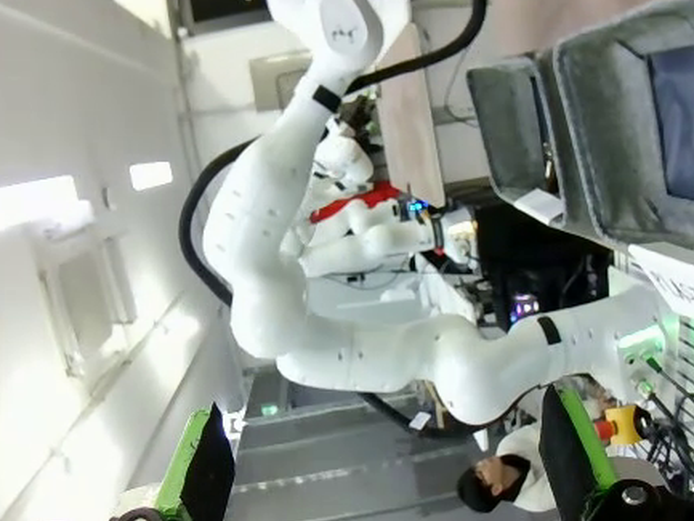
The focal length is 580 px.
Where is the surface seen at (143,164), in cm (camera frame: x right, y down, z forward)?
(-154.7, -73.4, 424.1)

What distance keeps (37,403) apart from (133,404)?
3.355ft

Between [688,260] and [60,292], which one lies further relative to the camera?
[60,292]

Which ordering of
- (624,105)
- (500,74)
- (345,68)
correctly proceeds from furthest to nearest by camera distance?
(500,74)
(345,68)
(624,105)

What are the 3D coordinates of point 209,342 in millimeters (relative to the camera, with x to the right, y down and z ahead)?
(-1249, 734, 5170)

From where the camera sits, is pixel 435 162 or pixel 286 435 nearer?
pixel 435 162

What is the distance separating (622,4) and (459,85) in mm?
1317

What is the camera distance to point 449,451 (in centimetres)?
480.2

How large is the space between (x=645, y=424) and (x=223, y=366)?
4922 mm

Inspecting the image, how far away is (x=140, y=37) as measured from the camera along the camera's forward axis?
181.67 inches

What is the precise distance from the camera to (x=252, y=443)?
5.087 metres

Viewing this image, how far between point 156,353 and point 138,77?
7.432 feet

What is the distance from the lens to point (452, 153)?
201.6 centimetres

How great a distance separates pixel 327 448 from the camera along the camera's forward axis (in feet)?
16.353

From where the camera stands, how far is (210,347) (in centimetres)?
514.5

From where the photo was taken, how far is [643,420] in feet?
3.027

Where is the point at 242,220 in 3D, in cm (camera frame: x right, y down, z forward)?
(-12.5, -4.8, 69.5)

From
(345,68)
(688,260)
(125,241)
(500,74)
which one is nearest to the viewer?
(688,260)

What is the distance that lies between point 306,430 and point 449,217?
380.3 cm

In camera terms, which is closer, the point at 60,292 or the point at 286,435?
the point at 60,292

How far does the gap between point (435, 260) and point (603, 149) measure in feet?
6.165

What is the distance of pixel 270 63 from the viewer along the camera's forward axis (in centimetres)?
596.0

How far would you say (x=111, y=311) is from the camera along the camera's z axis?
3.133 m
